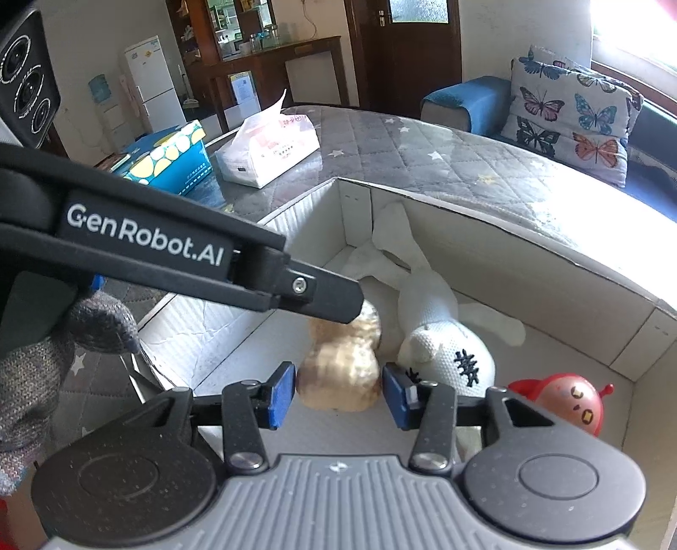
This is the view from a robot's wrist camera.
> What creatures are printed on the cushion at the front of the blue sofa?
Butterflies
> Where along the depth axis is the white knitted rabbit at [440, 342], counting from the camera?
0.140 meters.
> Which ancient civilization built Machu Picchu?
The Inca
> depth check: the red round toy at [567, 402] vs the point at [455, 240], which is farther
The point at [455, 240].
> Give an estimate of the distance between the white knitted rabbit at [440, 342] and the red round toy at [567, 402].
0.071 meters.
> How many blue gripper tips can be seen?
There are two blue gripper tips.
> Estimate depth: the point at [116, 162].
0.332 meters.
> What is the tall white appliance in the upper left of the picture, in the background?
It is a refrigerator.
